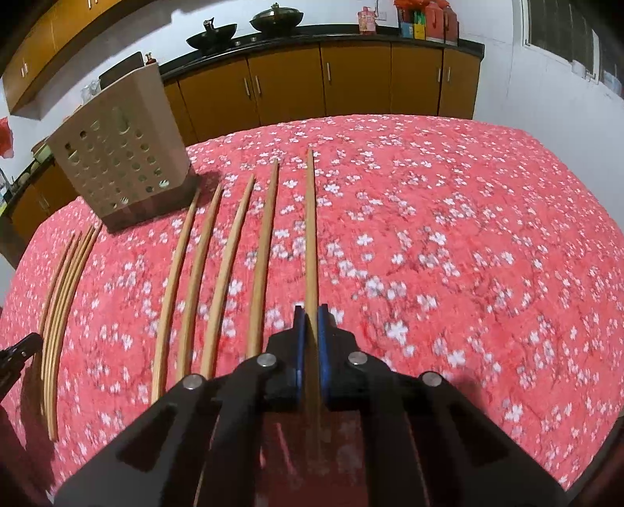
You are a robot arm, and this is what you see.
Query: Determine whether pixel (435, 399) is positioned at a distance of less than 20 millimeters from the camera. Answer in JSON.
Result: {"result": false}
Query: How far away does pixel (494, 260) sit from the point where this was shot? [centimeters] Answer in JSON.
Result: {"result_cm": 13.9}
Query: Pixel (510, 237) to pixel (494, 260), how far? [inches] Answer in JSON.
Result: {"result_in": 1.6}
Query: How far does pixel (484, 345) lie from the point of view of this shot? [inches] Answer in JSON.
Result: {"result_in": 4.1}
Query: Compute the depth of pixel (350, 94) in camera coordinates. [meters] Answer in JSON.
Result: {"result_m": 1.140}
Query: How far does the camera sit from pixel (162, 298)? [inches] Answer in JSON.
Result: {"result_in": 5.8}
